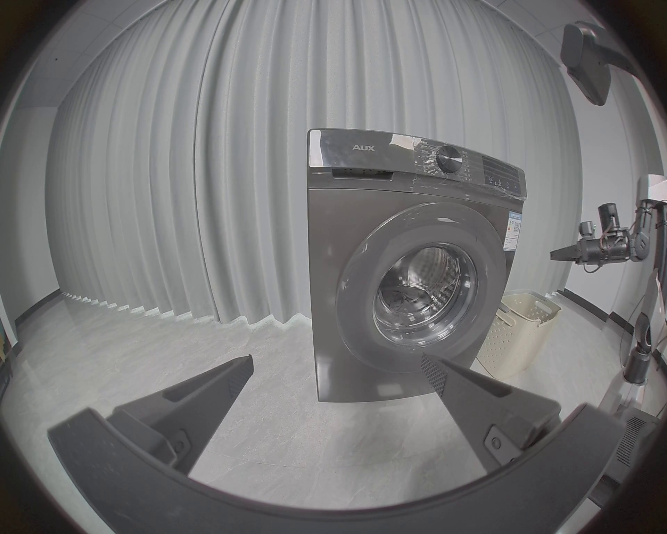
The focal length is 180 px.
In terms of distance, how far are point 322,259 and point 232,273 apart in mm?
793

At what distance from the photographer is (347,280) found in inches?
14.70

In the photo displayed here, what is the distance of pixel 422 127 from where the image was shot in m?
0.71

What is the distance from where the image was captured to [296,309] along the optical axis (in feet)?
3.57

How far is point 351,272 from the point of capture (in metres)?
0.37

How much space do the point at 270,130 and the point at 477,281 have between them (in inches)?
39.94

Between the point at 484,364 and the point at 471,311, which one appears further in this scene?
the point at 484,364

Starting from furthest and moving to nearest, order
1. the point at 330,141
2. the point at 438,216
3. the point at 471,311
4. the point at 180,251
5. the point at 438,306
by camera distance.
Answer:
1. the point at 180,251
2. the point at 438,306
3. the point at 471,311
4. the point at 438,216
5. the point at 330,141

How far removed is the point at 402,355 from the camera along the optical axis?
0.49 meters

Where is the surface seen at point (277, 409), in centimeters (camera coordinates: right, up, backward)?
(-20.6, -53.4, -55.1)

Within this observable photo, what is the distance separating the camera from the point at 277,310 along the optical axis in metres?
1.03

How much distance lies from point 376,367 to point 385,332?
0.428 ft

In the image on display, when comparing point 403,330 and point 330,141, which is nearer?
point 330,141

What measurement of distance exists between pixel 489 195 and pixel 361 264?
0.36m

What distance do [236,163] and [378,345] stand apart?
976mm

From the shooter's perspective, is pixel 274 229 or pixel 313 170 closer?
pixel 313 170

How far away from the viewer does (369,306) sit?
15.65 inches

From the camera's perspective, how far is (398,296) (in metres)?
0.56

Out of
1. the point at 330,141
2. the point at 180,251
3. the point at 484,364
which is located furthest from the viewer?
the point at 180,251

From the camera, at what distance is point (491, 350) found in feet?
2.05

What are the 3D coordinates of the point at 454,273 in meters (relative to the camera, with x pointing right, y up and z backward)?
(0.364, -0.020, -0.478)

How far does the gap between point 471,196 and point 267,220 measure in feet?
2.71

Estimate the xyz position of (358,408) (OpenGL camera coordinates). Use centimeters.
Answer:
(9.7, -53.1, -56.6)
